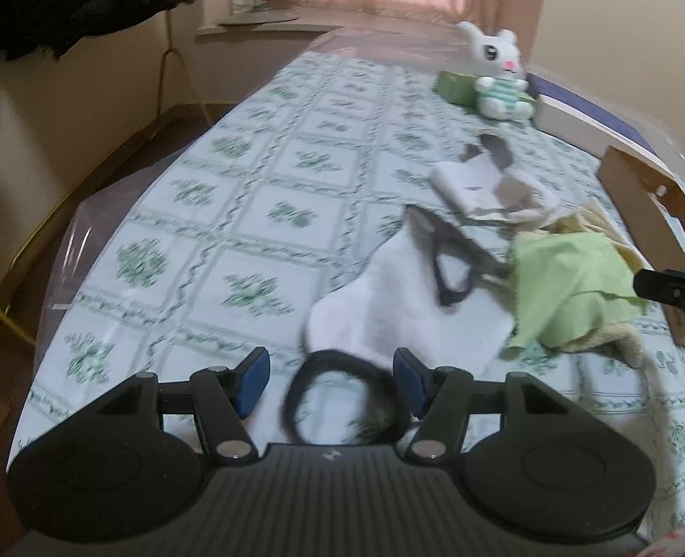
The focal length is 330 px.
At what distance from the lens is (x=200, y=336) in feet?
0.650

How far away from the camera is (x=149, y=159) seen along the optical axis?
1.207 metres

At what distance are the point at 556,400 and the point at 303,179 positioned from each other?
287 mm

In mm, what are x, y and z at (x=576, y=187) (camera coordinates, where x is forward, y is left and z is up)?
(386, -343, 131)

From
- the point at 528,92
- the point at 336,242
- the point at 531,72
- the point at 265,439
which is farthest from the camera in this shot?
the point at 531,72

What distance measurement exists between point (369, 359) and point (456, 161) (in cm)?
28.7

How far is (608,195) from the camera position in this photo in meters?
0.391

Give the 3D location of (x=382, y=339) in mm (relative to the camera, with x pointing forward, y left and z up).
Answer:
(193, -23, -36)

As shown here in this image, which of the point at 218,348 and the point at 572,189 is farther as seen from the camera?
the point at 572,189

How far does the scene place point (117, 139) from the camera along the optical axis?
106.9 cm

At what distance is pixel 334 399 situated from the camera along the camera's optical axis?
0.602 ft

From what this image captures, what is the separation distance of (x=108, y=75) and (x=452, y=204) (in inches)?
50.64

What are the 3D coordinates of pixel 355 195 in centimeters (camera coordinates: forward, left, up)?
(30.4, -1.3, 7.8)

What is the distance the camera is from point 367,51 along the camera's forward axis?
2.251ft

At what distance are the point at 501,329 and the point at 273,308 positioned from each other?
0.160 metres

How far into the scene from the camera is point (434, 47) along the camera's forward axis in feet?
2.827

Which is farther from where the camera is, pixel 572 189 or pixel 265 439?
pixel 572 189

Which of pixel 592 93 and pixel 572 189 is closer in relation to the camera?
pixel 572 189

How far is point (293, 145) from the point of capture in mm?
348

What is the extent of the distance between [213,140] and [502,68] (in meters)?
0.466

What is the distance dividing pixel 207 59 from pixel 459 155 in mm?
1456

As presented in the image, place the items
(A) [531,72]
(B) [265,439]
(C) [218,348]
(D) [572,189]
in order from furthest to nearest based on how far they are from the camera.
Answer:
(A) [531,72]
(D) [572,189]
(C) [218,348]
(B) [265,439]

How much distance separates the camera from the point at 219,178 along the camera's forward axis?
0.298m
